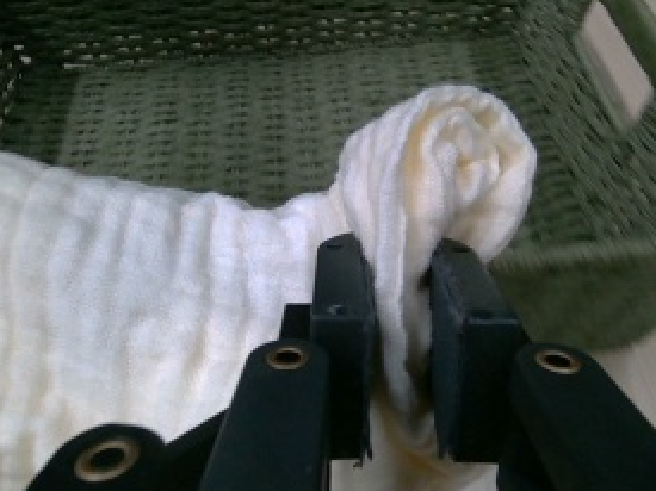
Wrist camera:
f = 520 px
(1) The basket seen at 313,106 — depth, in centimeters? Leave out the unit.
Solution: 37
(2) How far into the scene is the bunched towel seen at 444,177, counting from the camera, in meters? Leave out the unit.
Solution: 0.10
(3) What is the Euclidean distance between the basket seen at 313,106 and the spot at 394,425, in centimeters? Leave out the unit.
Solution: 31
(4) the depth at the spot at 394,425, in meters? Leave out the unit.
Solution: 0.09
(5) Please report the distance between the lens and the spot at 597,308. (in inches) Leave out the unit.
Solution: 8
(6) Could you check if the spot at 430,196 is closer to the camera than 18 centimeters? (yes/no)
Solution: Yes.
